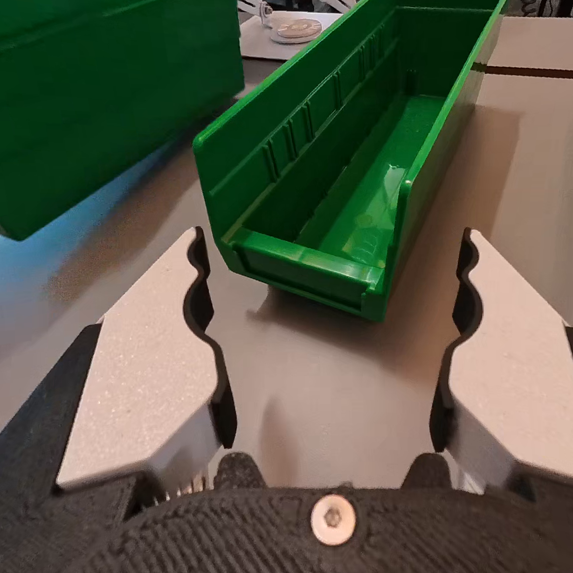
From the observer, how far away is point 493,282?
0.093 metres

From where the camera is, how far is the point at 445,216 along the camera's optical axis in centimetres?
25.4

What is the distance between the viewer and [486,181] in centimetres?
26.7

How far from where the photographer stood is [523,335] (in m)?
0.078

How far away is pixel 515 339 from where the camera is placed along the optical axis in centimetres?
7.7

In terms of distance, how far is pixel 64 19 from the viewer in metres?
0.235

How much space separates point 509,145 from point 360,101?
0.434ft

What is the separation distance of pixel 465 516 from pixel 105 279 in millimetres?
273

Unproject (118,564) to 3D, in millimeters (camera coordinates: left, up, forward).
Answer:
(19, -33, 52)

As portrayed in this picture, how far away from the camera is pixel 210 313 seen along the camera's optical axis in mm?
114

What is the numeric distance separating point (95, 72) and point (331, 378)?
252 millimetres

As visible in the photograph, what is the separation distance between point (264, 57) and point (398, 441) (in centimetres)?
48.0

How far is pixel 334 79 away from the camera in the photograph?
249 mm

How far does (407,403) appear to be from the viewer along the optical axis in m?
0.185

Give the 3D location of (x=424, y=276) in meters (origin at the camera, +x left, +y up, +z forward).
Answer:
(-0.089, 0.008, 0.227)

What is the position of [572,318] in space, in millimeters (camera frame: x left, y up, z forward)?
(-160, -17, 191)
